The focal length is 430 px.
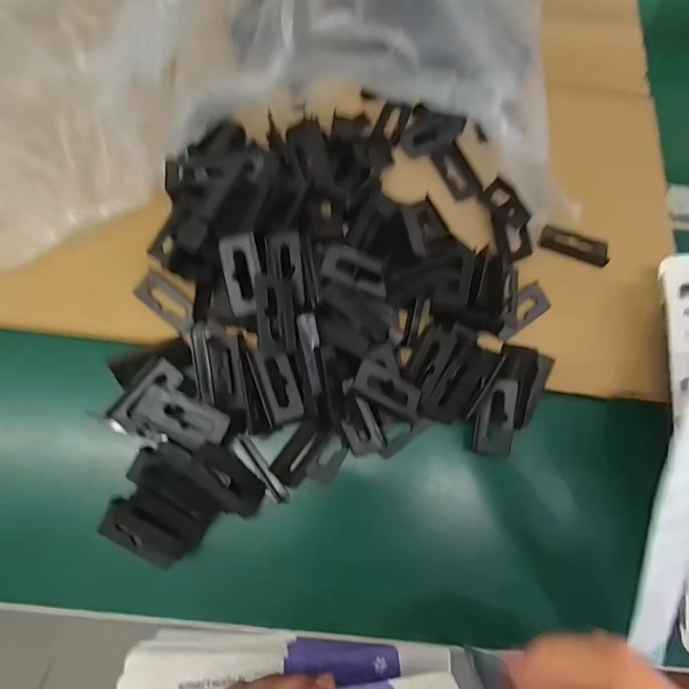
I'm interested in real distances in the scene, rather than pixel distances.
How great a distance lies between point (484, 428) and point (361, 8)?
26.2 cm

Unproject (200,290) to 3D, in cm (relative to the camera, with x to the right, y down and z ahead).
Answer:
(-9.2, -3.4, 27.5)

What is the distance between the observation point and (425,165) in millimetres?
333

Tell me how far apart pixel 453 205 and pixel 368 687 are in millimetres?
325

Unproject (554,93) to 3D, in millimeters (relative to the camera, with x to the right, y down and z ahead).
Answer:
(161, -191, 328)

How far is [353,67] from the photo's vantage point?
1.083ft

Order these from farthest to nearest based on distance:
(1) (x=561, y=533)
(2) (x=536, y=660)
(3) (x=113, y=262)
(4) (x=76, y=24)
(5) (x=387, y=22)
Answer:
(4) (x=76, y=24) → (3) (x=113, y=262) → (1) (x=561, y=533) → (5) (x=387, y=22) → (2) (x=536, y=660)

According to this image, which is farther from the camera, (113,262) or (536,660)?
(113,262)

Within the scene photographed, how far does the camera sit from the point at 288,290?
26.3 centimetres

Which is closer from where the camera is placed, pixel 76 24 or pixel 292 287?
pixel 292 287

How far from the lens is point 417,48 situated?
9.44 inches

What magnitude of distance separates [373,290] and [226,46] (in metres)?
0.23

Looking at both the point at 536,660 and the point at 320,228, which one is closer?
the point at 536,660

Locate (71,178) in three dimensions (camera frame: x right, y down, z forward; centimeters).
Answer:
(-19.1, -11.6, 30.0)

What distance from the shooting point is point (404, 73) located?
0.25m

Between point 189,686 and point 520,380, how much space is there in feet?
1.08

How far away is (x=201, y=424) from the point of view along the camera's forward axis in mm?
258

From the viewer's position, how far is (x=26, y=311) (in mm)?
294

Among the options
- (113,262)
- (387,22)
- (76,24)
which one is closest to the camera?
(387,22)

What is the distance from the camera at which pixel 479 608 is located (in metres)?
0.30

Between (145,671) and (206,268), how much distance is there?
0.31m

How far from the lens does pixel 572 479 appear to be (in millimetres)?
281

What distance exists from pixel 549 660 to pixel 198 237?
269mm
